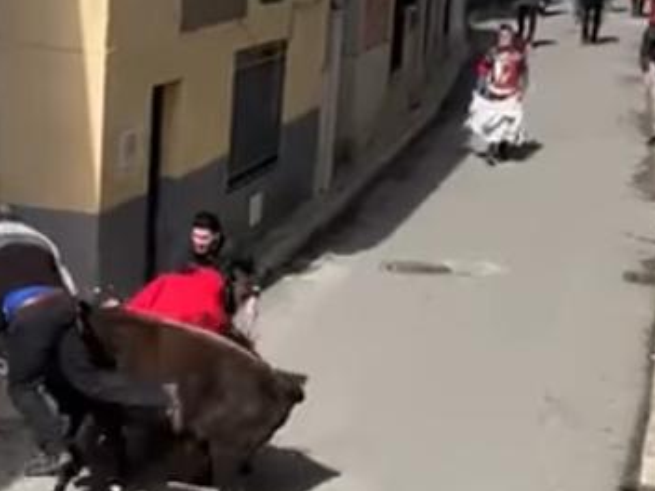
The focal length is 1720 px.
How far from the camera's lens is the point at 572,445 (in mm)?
11119

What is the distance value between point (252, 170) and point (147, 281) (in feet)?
10.8

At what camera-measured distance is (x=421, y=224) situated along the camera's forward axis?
1834 centimetres

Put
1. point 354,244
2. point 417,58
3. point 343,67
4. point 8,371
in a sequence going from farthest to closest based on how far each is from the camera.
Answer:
point 417,58 → point 343,67 → point 354,244 → point 8,371

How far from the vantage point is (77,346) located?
9332 mm

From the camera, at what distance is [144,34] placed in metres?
12.5

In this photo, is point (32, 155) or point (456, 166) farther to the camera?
point (456, 166)

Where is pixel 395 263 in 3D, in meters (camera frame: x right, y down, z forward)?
(0.65, 0.17, 16.47)

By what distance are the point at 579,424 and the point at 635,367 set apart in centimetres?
166

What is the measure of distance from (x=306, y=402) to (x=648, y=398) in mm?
2433

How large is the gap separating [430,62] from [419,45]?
212 cm

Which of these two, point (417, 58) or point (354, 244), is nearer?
point (354, 244)

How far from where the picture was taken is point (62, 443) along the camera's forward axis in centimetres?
935

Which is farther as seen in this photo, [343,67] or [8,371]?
[343,67]

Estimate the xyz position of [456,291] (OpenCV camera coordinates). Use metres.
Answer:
(1.15, 0.40, 15.32)

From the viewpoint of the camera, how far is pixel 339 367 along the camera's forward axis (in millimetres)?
12705

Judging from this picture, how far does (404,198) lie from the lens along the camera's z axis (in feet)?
65.1

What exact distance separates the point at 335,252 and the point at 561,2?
87.4ft

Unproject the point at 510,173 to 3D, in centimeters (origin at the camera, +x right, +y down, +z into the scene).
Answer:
(223, -87, 2104)

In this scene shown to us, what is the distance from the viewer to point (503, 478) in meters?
10.4

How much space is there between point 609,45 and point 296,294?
19749 mm

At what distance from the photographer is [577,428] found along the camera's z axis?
1148 cm

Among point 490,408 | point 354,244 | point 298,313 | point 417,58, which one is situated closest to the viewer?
point 490,408
